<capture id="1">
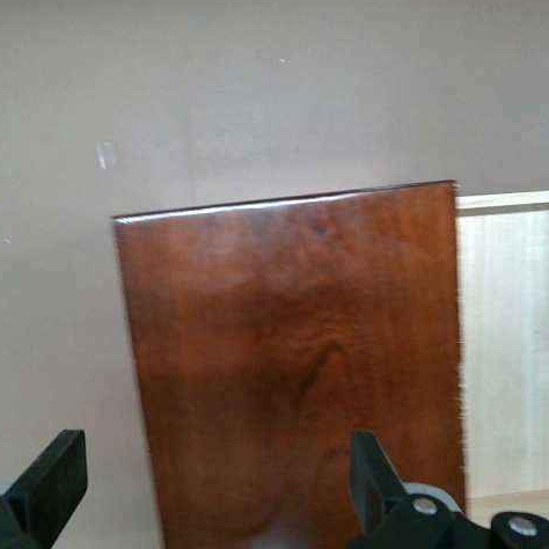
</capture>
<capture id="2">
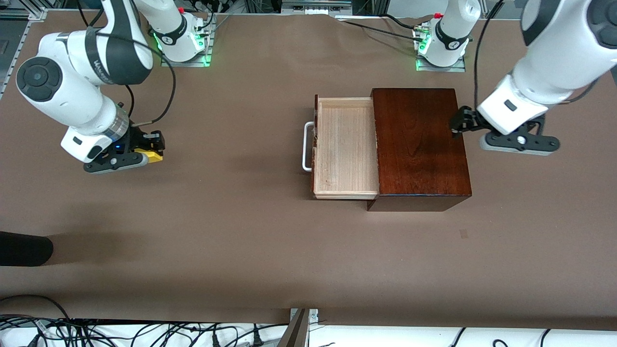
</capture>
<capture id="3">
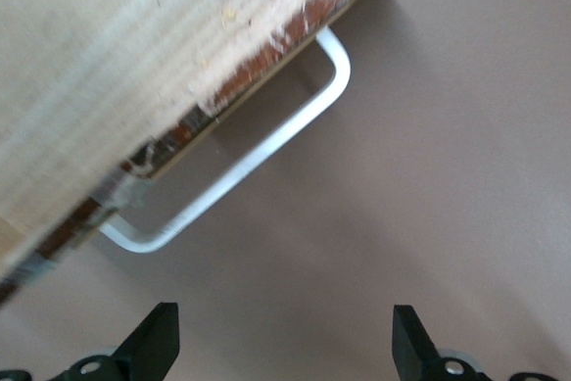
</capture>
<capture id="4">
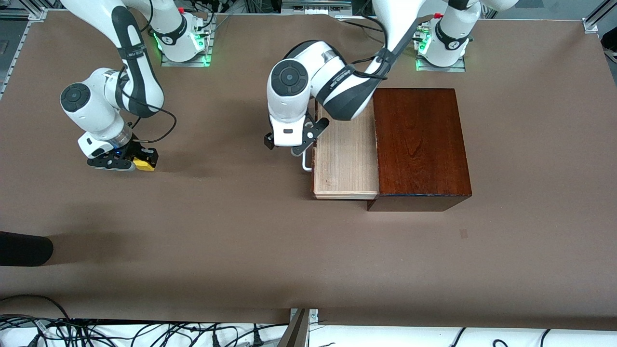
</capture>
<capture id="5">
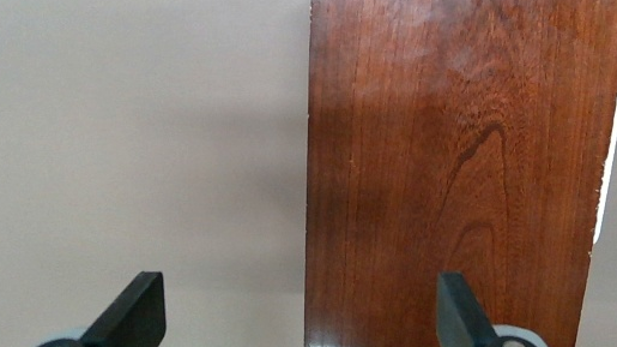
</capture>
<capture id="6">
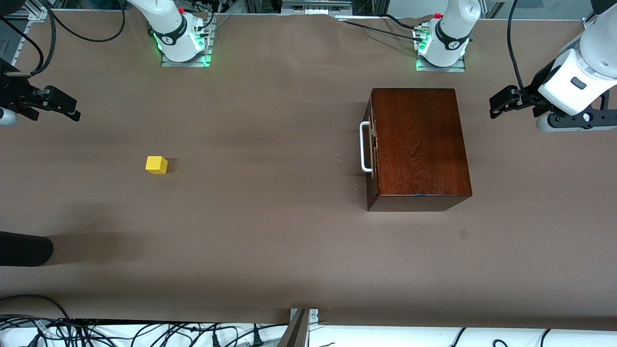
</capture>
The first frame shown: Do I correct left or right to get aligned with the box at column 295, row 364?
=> To grasp the box at column 295, row 364, the jaws have to slide right.
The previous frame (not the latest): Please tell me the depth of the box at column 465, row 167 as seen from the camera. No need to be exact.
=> Along the camera's viewing axis, the box at column 465, row 167 is 0.39 m out.
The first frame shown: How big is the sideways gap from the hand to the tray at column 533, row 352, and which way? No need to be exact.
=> The off-center distance of the tray at column 533, row 352 from the gripper centerline is 0.30 m to the right.
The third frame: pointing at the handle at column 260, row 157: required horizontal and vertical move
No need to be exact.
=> Before approaching the handle at column 260, row 157, the arm must first move 0.02 m to the left and 0.07 m up.
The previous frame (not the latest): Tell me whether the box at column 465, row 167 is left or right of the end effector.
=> With the gripper as reference, the box at column 465, row 167 sits to the right.
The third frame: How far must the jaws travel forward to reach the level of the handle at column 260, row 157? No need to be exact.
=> The remaining forward travel before the fingers are even with the handle at column 260, row 157 is 0.05 m.
